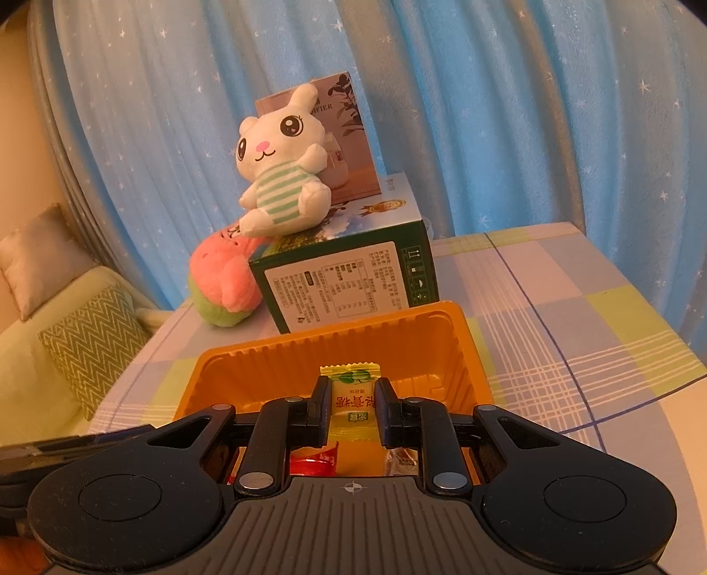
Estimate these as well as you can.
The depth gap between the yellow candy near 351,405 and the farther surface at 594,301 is 19 centimeters.
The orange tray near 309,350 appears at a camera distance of 31 centimeters.
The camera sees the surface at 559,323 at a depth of 32 centimeters.
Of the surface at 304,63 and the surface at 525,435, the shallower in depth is the surface at 525,435.
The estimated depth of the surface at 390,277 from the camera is 36 centimeters.
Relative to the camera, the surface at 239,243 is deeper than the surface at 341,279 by 12 centimeters.
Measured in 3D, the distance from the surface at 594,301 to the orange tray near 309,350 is 34 centimeters.
